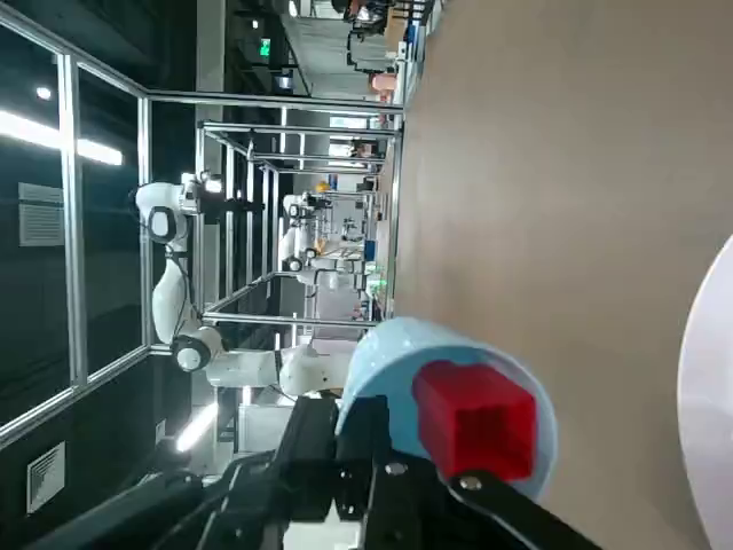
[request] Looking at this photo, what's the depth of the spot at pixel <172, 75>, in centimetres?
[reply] The depth is 445.6 centimetres.
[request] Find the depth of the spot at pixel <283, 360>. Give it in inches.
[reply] About 53.7 inches from the camera.
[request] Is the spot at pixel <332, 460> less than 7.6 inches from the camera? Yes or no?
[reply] Yes
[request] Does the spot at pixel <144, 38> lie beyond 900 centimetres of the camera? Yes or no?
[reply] No
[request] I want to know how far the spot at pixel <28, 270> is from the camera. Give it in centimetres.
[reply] About 308.1 centimetres from the camera.
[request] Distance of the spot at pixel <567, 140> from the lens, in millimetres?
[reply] It's roughly 360 millimetres from the lens.
